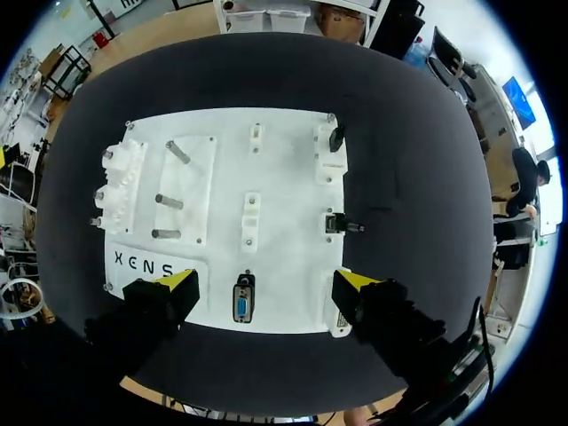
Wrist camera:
farther from camera: the blue-faced multi-pin plug at (241, 306) than the white board at (286, 169)? Answer yes or no.
No
farther from camera: the surface at (188, 295) than the surface at (365, 168)? Answer yes or no.
No
farther from camera: the surface at (189, 302) than the surface at (264, 313)? Answer yes or no.
No
Find the depth of the surface at (360, 99). A rough figure will do. Tell me briefly.
9 in, roughly.
Let me know the depth of the surface at (267, 50). A rough figure will do. Tell me briefly.
Around 9 in.
What's the length of the vector from the white board at (286, 169) to the blue-faced multi-pin plug at (241, 306)? A rough figure will do. Tell me briefly.
Around 5 in, point to point.
how far between the surface at (267, 50) and the surface at (264, 313)
A rough figure will do. Tell me briefly.
Around 15 in.
